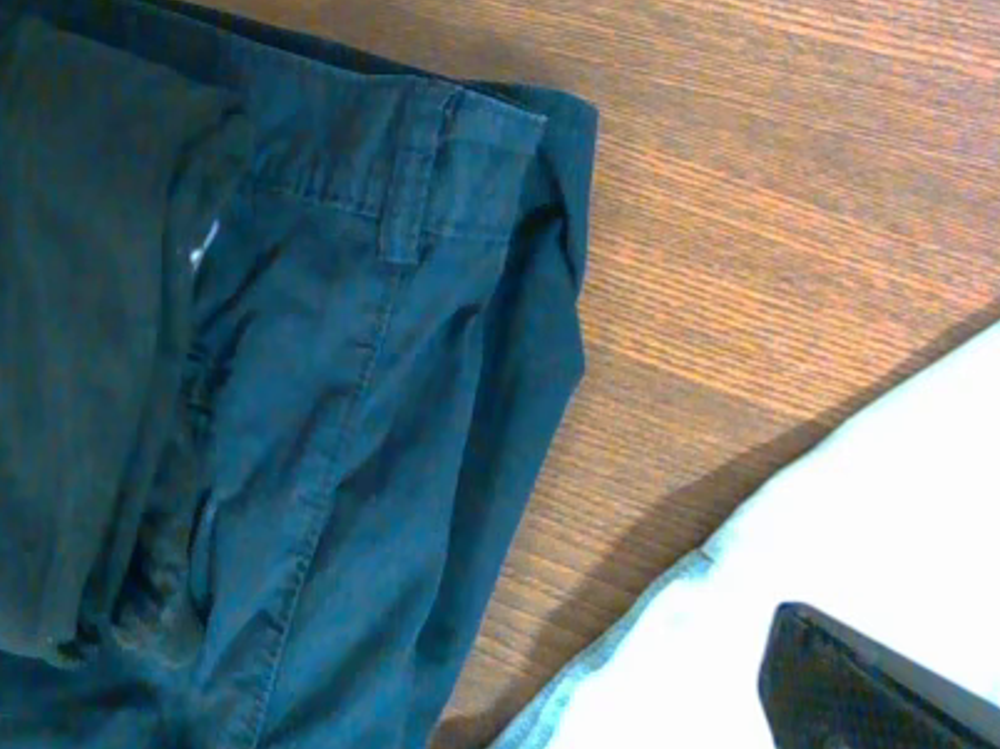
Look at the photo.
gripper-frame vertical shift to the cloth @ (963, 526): 75 millimetres down
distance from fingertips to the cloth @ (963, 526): 225 millimetres
